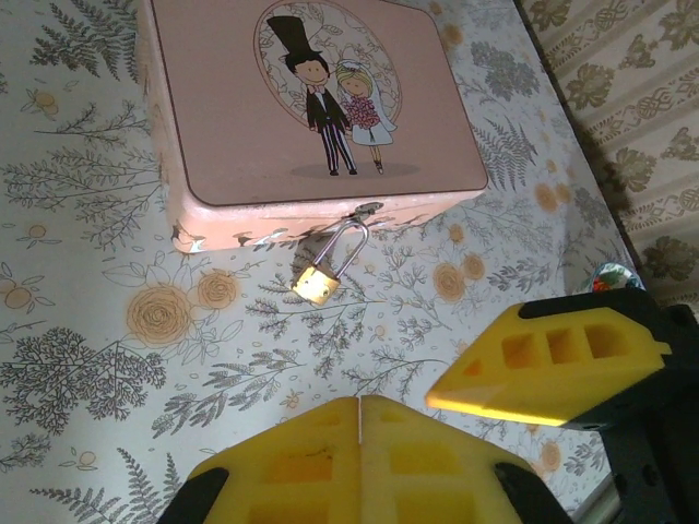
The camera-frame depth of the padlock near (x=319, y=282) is 32.5 centimetres.
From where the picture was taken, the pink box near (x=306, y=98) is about 28.5 centimetres away.
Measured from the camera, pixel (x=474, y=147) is 35.7 centimetres away.
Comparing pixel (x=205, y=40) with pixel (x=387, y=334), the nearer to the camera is pixel (x=205, y=40).
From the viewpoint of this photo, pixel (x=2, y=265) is 24.9 centimetres away.
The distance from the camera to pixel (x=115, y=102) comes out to 30.8 centimetres.
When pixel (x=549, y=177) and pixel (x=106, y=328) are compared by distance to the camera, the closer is pixel (x=106, y=328).
